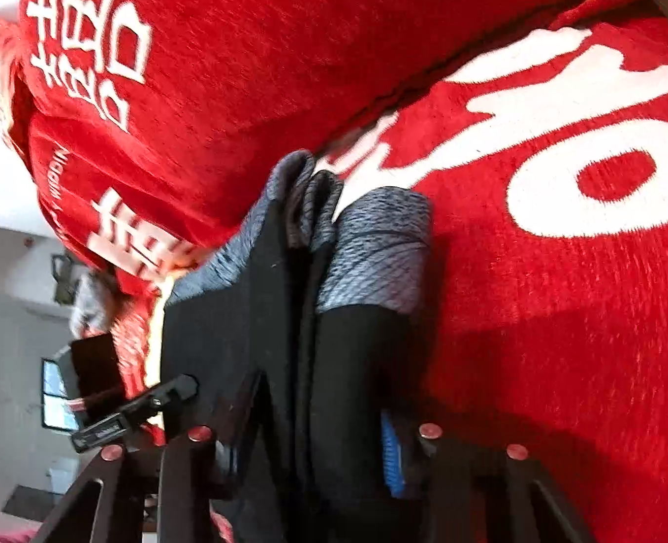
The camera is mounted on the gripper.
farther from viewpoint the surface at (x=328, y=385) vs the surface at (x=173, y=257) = The surface at (x=173, y=257)
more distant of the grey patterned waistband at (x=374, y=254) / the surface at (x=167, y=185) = The surface at (x=167, y=185)
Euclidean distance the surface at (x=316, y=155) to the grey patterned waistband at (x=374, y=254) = 24 cm
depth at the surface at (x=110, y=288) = 81 cm
